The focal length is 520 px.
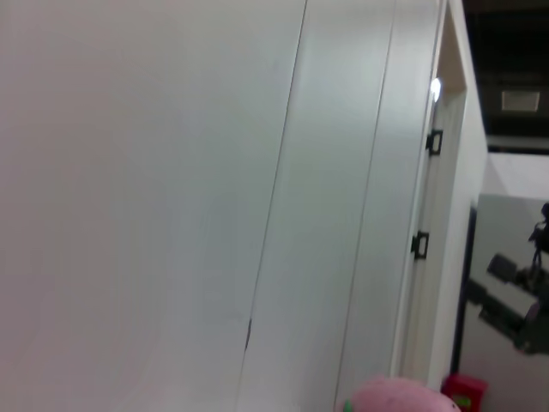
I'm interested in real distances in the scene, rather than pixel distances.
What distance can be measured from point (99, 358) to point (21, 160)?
0.473 ft

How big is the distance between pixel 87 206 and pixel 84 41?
0.100m

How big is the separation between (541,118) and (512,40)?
1.976ft

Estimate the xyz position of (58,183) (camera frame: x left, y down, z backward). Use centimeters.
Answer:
(12.5, -1.5, -31.4)

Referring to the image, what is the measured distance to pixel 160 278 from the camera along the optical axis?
400 millimetres

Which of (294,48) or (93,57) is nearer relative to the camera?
(93,57)

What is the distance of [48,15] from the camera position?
11.37 inches

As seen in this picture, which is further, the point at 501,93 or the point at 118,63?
the point at 501,93

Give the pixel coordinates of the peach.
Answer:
(399, 397)

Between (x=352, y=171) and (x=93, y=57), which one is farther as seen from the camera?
(x=352, y=171)

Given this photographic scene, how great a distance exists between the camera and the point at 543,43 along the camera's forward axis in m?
2.906

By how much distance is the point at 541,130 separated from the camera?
10.969 feet

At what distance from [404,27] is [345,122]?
0.277 meters

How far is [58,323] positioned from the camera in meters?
0.326

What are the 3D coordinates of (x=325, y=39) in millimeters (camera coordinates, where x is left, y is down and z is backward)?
(-67, -198, -616)

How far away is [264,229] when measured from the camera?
1.760ft

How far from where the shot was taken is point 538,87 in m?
3.128

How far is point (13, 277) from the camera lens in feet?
0.979
